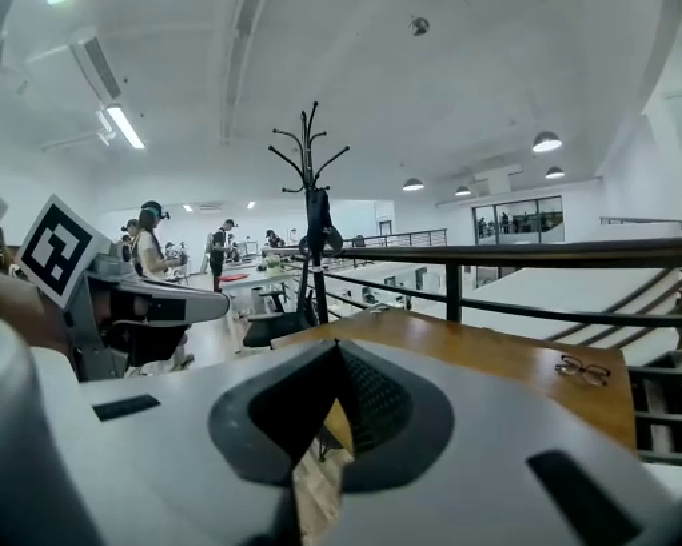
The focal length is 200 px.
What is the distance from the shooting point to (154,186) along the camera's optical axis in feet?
9.959

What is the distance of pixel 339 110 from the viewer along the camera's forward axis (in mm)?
2970

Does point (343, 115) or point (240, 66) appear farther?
point (343, 115)

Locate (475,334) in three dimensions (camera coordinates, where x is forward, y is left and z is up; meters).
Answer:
(0.625, -0.463, -0.225)

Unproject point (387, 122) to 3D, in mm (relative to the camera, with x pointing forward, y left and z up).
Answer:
(3359, -985, 3048)

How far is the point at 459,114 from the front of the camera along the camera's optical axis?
2894mm

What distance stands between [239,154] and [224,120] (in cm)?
102.3

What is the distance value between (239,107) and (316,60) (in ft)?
5.131

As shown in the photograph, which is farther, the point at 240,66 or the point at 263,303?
the point at 263,303

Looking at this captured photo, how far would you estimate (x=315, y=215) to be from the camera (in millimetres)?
798

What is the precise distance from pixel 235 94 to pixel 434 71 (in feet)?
9.944

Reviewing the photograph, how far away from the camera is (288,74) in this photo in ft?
6.511

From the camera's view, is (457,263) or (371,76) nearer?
(457,263)

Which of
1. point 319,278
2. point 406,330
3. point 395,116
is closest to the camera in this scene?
point 406,330

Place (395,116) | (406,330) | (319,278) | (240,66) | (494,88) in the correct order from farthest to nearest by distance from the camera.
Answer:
(395,116)
(494,88)
(240,66)
(319,278)
(406,330)

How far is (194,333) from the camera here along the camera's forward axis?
251.2 centimetres

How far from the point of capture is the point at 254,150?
3668mm

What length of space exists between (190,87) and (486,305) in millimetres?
3923

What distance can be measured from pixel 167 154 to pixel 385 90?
441.9 cm

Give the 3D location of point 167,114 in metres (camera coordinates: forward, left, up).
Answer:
(1.987, 2.846, 2.450)

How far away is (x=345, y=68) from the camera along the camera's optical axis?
6.549 ft

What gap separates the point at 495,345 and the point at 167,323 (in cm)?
76.8

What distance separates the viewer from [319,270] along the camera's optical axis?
918 mm
